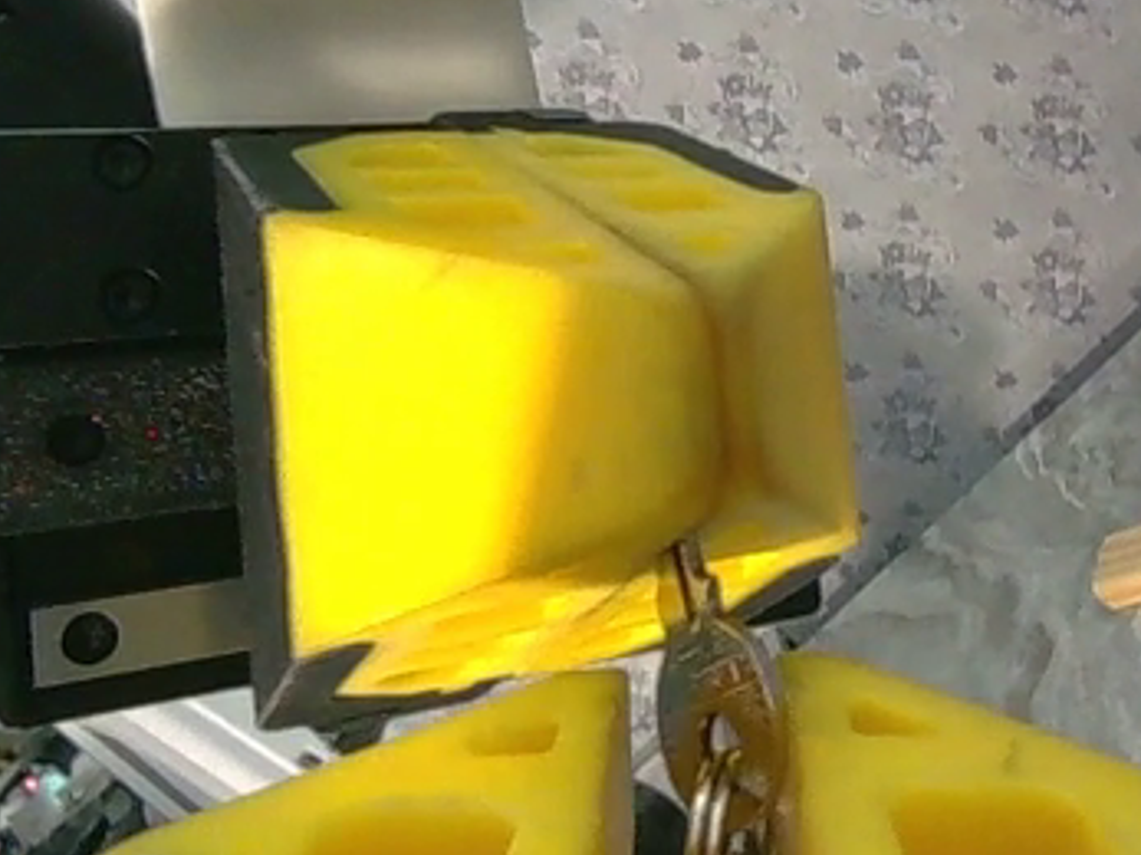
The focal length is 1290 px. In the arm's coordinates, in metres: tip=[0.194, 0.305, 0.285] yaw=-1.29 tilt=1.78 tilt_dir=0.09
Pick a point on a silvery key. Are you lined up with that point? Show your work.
Silvery key: at (725, 725)
Spot straight below the gripper: (702, 724)
Offset right in the picture ≈ 0.003 m
Offset up in the picture ≈ -0.007 m
Picture right, in the arm's axes = (cos(yaw), sin(yaw)) = (cos(-1.29), sin(-1.29)) = (0.277, -0.961)
Picture up, in the arm's axes = (-sin(yaw), cos(yaw)) = (0.961, 0.277)
Move = offset right * picture right + offset up * picture up = 0.003 * (0.277, -0.961) + (-0.007) * (0.961, 0.277) = (-0.006, -0.005) m
Goal = tip + move = (0.194, 0.305) + (-0.006, -0.005) = (0.188, 0.300) m
Distance to move = sqrt((-0.006)^2 + (-0.005)^2) = 0.008 m
Lined up (within 0.02 m)? 0.008 < 0.02, so yes
